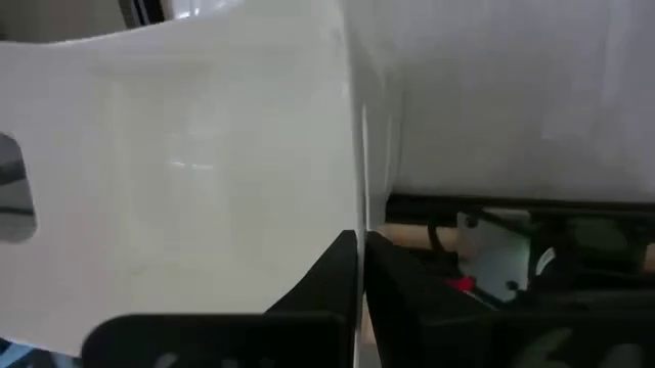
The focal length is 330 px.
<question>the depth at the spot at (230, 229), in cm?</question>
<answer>29.1 cm from the camera.</answer>
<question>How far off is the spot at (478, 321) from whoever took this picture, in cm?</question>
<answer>The depth is 3.9 cm.</answer>
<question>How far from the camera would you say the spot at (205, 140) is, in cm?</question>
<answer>Depth: 28.4 cm.</answer>
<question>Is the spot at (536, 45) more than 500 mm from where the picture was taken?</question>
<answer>No.</answer>
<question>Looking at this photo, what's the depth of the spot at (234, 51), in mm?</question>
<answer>About 257 mm.</answer>
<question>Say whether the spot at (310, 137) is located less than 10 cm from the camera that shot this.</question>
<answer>No.</answer>
